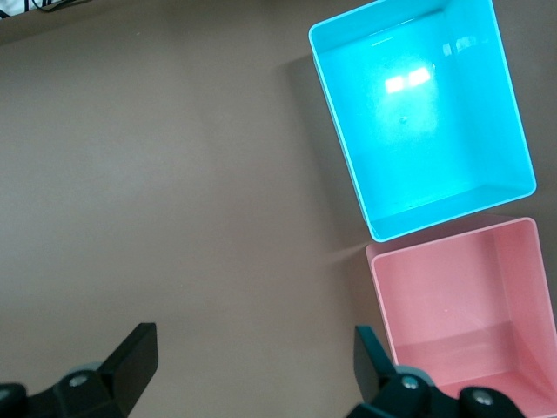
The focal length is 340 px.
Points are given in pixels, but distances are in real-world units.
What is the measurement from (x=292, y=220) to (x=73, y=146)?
1.353 ft

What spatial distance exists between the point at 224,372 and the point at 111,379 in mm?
575

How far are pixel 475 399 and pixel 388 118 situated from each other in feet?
1.726

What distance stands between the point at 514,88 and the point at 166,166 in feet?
1.957

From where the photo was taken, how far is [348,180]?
0.578 metres

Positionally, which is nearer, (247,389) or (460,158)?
(460,158)

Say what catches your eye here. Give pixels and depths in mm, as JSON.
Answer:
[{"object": "blue bin", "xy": [422, 113], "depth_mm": 558}, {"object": "pink bin", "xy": [460, 297], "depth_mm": 591}]

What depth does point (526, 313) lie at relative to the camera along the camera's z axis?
21.39 inches

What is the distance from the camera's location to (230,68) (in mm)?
564

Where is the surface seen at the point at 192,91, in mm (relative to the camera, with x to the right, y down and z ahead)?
(-150, -202, 572)

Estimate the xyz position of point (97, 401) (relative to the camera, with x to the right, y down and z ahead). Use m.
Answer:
(-0.052, 0.054, 0.095)

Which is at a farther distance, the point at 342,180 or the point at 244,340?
the point at 244,340

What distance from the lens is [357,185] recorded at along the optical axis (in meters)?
0.495

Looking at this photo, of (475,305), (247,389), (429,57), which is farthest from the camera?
(247,389)

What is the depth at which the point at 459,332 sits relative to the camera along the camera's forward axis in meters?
0.600

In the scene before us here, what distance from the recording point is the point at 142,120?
583 mm

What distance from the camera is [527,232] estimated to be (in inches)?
19.19

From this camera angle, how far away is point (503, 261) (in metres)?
0.569
